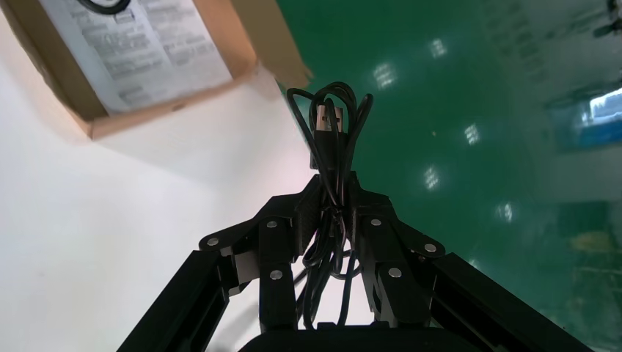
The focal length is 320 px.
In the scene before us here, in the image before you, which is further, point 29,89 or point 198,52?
point 198,52

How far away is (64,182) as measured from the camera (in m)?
0.28

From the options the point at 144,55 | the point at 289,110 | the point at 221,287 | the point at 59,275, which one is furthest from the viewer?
the point at 289,110

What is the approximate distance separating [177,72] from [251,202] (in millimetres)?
165

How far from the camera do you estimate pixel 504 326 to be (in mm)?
73

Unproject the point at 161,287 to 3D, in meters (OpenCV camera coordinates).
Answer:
(-0.150, 0.107, 0.314)

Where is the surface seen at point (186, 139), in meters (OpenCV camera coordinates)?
(-0.136, -0.043, 0.344)

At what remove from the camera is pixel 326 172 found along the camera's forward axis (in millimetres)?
143

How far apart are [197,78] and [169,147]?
8.5 centimetres

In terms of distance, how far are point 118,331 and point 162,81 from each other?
0.810 ft

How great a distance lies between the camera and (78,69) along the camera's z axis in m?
0.29

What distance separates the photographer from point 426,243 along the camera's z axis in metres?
0.10

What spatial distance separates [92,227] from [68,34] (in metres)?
0.18

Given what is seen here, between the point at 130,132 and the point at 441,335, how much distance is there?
33.2cm

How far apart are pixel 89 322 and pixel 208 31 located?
1.045 feet

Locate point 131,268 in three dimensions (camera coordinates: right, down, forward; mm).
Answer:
(-172, 84, 300)

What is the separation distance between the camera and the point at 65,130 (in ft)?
0.93

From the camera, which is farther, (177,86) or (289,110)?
(289,110)

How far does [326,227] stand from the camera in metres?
0.14

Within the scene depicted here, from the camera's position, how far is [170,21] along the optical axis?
0.34 metres

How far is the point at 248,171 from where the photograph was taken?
0.38m

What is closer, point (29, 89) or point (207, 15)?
point (29, 89)

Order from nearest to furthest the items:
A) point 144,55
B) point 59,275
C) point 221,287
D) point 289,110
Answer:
point 221,287 → point 59,275 → point 144,55 → point 289,110
